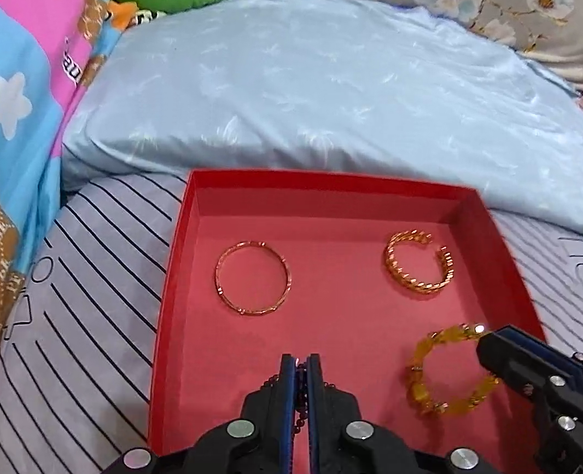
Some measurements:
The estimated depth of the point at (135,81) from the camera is 35.7 cm.
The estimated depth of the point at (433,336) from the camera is 20.1 cm.
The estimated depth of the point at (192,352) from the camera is 19.7 cm.
